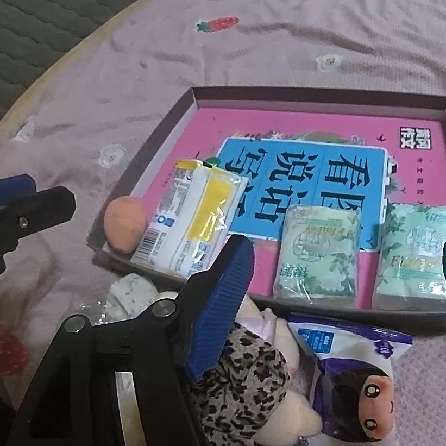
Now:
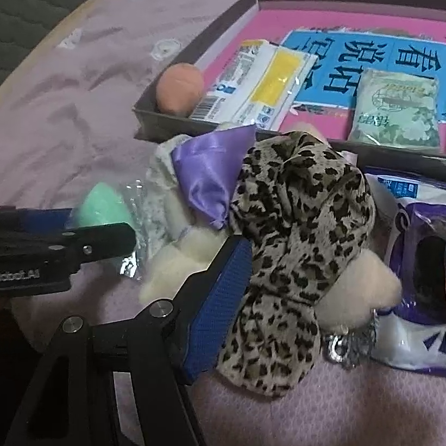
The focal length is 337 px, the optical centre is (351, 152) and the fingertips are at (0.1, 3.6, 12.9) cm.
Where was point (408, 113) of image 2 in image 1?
[326, 262]
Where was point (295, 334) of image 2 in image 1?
out of view
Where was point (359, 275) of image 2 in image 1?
[285, 416]
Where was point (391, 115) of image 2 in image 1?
[310, 266]
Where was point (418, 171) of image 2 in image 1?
[336, 316]
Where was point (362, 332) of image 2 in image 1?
out of view
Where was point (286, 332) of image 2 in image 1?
out of view
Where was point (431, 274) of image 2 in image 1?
[346, 409]
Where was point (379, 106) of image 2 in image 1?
[299, 255]
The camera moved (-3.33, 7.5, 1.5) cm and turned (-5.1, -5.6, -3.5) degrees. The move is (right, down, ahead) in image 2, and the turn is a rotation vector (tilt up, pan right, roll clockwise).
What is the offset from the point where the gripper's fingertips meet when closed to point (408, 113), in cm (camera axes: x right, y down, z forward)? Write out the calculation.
In image 1: (326, 262)
Lens distortion: small
Corrected for the turn = (326, 262) rotated by (5.1, 5.6, 3.5) degrees = (354, 229)
Parallax in y = 229 - 113 = 116 px
Pixels from centre = 229 - 152 = 77 px
Depth = (focal length * move down - pixels from centre * move ahead) / parallax = (337 * 7.5 - 77 * 1.5) / 116 = (2527.5 - 115.5) / 116 = 2412 / 116 = 20.8 cm
Right of the camera = (x - centre x) * depth / focal length = (408 - 351) * 20.8 / 337 = 3.5 cm
Down from the camera = (y - centre y) * depth / focal length = (113 - 152) * 20.8 / 337 = -2.4 cm
Offset = (right, down, depth) - fingertips = (3.5, -2.4, 20.8) - (0.1, 3.6, 12.9) = (3.4, -6.0, 7.9) cm
Would closing now pinch that exact spot? no
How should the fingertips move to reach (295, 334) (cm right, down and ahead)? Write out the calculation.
In image 1: out of view, so can't triangulate
Depth by eye ≈ 12.4 cm
Right of the camera ≈ -2.3 cm
Down from the camera ≈ 7.6 cm
Offset = (right, down, depth) - fingertips = (-2.3, 7.6, 12.4) - (0.1, 3.6, 12.9) = (-2.4, 4.0, -0.5) cm
Would closing now pinch that exact spot? no
